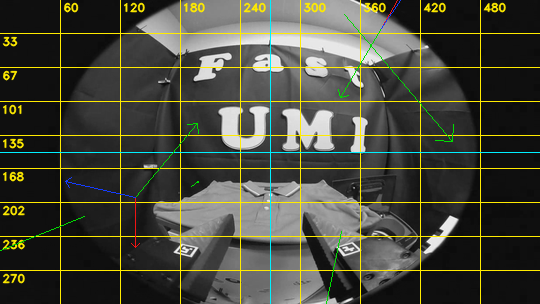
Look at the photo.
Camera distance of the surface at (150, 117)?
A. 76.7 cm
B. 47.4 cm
A.
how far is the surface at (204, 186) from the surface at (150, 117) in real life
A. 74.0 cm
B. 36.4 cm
A.
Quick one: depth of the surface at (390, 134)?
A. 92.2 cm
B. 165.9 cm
A.
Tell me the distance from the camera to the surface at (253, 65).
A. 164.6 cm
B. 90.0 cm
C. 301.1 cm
B.
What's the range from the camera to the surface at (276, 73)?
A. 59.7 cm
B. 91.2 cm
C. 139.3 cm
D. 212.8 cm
B.
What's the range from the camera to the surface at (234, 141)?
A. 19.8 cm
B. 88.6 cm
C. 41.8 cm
B.
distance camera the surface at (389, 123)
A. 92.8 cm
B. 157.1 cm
A.
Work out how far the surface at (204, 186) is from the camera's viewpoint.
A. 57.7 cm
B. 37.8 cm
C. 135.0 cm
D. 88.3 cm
D.
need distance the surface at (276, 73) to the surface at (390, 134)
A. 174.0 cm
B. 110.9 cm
B.
